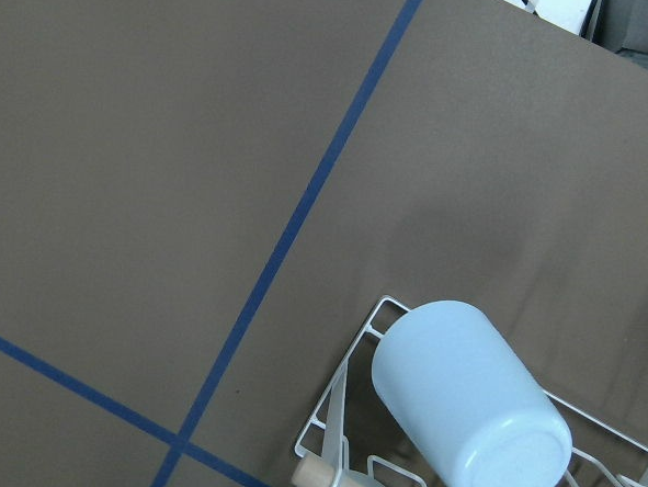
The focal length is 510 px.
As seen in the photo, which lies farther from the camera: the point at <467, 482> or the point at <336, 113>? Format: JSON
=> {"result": "point at <336, 113>"}
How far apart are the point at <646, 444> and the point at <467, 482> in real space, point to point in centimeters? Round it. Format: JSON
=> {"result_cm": 23}
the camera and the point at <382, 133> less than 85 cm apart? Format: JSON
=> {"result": true}
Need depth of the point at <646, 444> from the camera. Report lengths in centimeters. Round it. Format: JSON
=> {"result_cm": 36}
